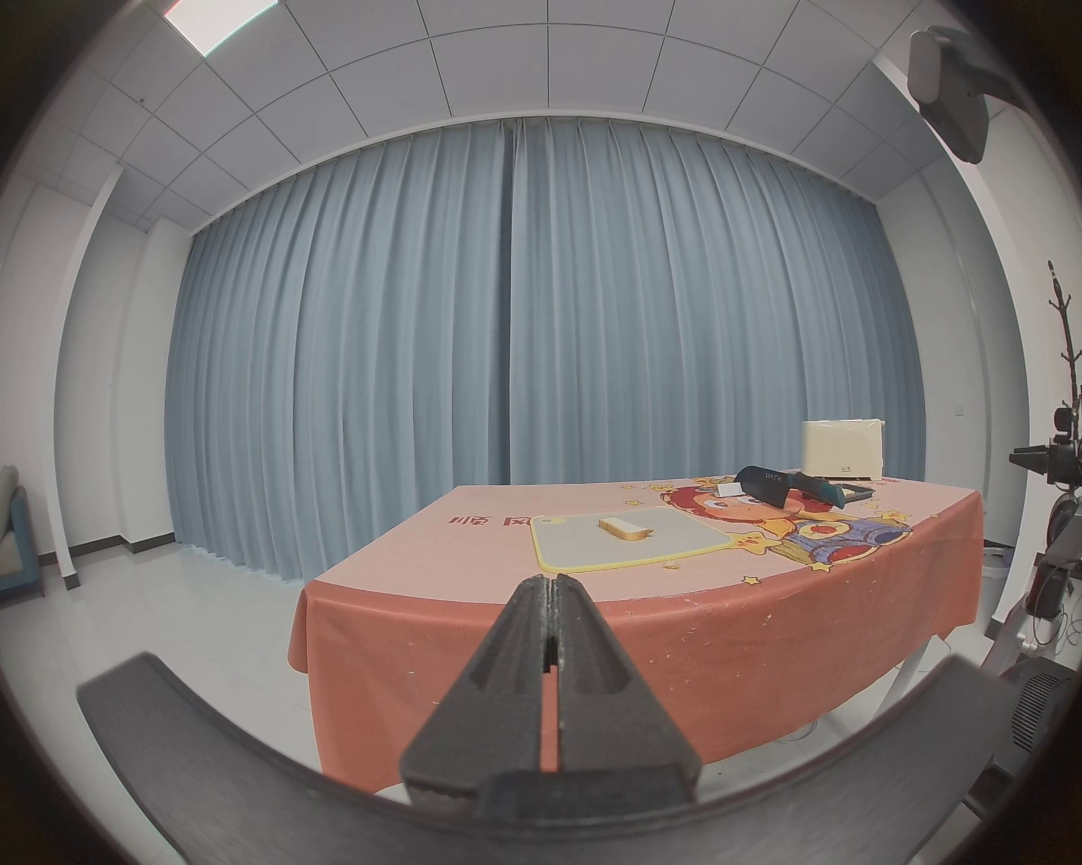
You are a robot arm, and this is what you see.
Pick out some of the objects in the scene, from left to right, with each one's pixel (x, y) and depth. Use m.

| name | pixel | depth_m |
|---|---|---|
| blue curtain | [376, 332] | 1.285 |
| grey cutting board | [569, 544] | 0.363 |

